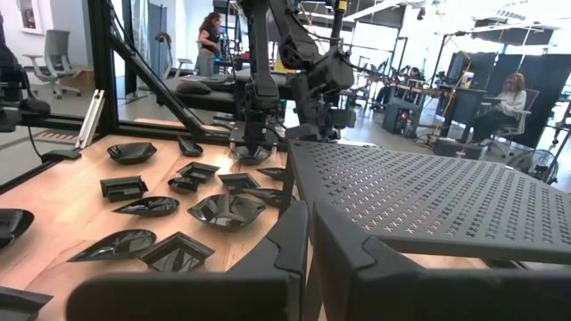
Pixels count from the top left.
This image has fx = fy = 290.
Point [129, 251] sits 32.6 cm from the camera.
Taking point [384, 180] as the reference, point [52, 165] is farther away by 22.8 cm.
From the lens, point [205, 185] is about 52.9 cm away.
Between point [142, 184] and point [507, 94], the one that comes first in depth is point [142, 184].
Seen from the camera, point [253, 27] lies at a depth of 67.4 cm.
distance from point [129, 251] to point [507, 94] is roughly 446.6 cm
